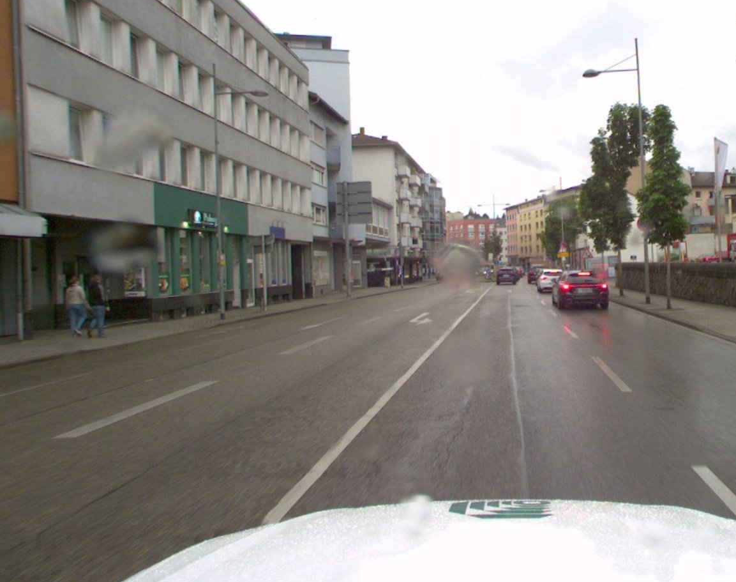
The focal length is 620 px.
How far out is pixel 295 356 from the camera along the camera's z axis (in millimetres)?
12029

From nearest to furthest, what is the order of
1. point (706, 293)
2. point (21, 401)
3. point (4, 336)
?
point (21, 401) → point (4, 336) → point (706, 293)

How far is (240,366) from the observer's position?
1154 cm

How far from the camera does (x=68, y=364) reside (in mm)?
14282

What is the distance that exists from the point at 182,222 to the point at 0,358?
11512 millimetres

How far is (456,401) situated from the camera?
740 cm

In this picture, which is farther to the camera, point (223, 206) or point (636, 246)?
point (636, 246)

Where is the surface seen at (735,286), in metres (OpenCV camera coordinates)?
(11.16, -0.10, 17.01)

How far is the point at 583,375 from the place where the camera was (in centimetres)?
868

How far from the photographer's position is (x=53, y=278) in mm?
22239

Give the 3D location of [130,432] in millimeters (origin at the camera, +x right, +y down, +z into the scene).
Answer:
(-2243, 1361, 6801)

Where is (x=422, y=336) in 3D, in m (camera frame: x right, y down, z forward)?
(1.41, 1.06, 14.80)

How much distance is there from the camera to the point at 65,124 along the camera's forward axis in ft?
65.8

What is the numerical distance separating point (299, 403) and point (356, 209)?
37.2m

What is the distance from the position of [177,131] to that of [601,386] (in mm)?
22101

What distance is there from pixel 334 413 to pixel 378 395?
0.92 meters

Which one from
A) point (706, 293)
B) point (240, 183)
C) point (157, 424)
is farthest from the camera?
point (240, 183)

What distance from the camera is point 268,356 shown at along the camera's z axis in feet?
40.5

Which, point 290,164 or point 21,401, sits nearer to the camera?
point 21,401

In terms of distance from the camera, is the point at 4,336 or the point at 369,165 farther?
the point at 369,165

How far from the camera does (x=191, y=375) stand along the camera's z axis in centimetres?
1063

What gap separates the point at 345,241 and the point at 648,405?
141ft

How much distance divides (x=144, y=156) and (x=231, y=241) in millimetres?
7075
